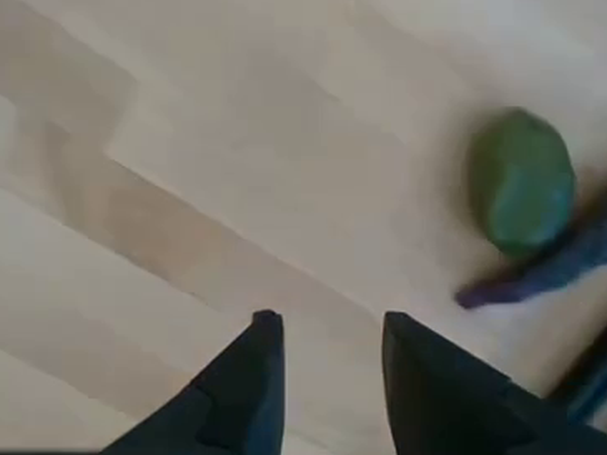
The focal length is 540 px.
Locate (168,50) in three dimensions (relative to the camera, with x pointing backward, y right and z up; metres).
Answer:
(-0.292, -0.074, 0.096)

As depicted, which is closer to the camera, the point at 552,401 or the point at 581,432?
the point at 581,432

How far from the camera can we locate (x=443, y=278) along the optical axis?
1.089 feet

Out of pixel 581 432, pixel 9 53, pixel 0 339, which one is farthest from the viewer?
pixel 0 339

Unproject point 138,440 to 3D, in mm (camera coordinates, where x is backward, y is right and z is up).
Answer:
(-57, -18, -23)

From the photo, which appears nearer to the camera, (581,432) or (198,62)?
(581,432)

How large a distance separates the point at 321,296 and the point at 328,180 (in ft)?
0.234

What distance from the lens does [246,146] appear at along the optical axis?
0.306 m

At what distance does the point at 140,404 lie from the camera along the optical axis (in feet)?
1.110

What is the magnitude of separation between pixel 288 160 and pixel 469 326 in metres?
0.154

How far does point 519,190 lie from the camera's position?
0.277 m

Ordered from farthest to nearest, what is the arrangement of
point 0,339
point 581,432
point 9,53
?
point 0,339 > point 9,53 > point 581,432

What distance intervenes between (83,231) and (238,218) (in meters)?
0.092

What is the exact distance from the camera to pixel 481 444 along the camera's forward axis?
2.49 inches

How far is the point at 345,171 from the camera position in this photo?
0.313m

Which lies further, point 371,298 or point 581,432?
point 371,298

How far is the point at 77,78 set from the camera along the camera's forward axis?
11.47 inches

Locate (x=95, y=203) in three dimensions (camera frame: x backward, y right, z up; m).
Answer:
(-0.307, -0.121, 0.014)

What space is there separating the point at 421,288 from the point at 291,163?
4.34 inches

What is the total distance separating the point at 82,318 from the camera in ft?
1.058

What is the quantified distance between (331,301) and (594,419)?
0.190m

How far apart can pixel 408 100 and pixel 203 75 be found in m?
0.114

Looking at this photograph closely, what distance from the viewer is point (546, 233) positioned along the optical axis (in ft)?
0.945
